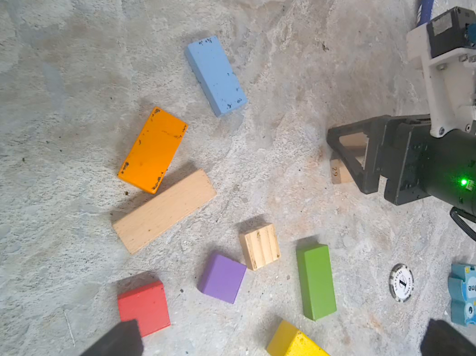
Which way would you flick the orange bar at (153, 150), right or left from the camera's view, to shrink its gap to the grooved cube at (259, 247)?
right

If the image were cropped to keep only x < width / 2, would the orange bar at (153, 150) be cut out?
no

